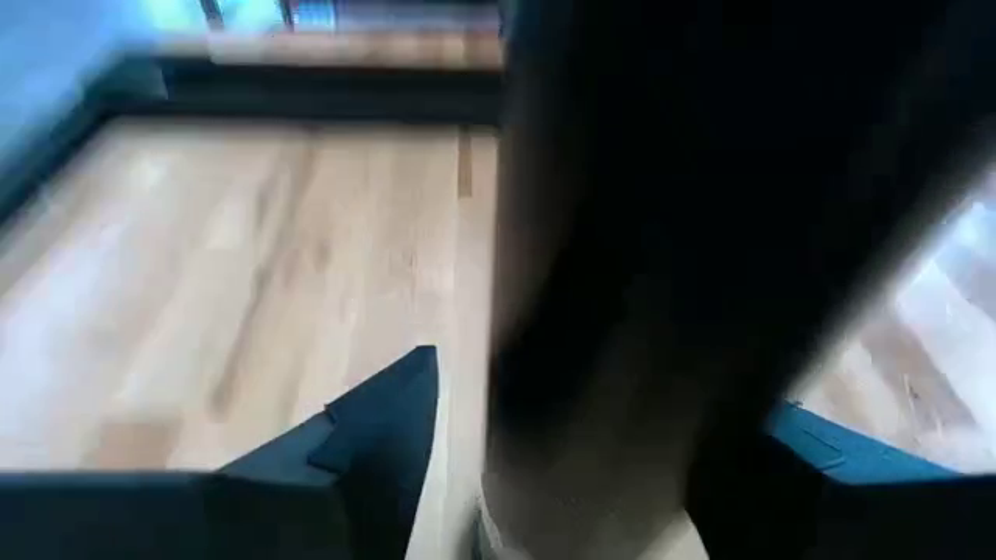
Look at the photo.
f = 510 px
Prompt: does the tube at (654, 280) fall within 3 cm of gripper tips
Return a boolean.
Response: false

